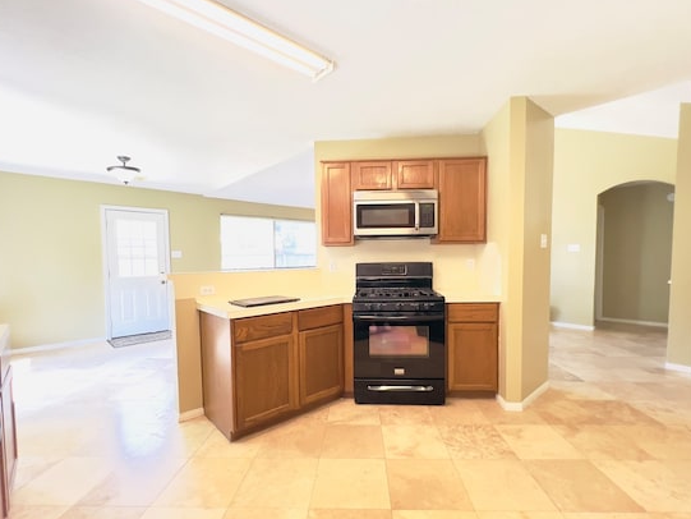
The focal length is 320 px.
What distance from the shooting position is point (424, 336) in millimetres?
2629

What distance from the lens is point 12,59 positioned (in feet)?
6.50

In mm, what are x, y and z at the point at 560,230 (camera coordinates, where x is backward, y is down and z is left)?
(-5294, -460, -3552)

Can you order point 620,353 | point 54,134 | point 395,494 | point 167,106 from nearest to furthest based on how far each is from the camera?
1. point 395,494
2. point 167,106
3. point 54,134
4. point 620,353

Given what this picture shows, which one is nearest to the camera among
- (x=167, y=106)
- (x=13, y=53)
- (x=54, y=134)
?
(x=13, y=53)

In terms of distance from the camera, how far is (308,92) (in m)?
2.39

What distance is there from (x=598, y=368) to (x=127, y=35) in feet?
15.7

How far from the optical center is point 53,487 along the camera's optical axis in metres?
1.73

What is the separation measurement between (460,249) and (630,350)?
284 cm

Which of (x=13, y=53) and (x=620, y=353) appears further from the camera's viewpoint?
(x=620, y=353)

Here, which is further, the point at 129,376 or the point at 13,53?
the point at 129,376

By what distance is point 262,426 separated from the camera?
228 cm

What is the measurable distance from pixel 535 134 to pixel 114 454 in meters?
3.80

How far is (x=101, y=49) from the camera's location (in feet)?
6.23

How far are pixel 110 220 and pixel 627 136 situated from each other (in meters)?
7.88

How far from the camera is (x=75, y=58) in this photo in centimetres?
198

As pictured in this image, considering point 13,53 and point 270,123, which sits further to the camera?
point 270,123

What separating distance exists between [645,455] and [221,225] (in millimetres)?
6596

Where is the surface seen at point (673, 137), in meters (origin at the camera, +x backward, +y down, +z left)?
(-4.45, -1.67, -4.53)

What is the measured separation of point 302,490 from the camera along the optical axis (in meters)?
1.67

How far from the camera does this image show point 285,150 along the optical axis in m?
3.70

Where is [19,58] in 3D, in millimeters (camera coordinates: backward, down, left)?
(-1970, -1168, 1901)

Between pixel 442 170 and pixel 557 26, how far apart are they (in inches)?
52.8
